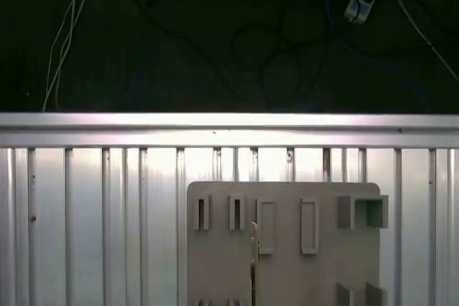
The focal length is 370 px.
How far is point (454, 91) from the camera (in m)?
1.256
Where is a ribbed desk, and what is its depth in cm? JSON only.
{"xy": [77, 258], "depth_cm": 39.2}
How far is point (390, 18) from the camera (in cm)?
123.7
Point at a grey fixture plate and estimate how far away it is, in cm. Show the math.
Position in the image: (309, 286)
Edges: (187, 279), (378, 281)
Size in pixels = sqrt((378 - 187)^2 + (281 - 279)^2) = 191 px
Real size ≈ 20.5 cm
Distance from the camera = focal length * real size / size in pixels = 370 * 20.5 / 191 = 39.7 cm
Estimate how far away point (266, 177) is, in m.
0.398
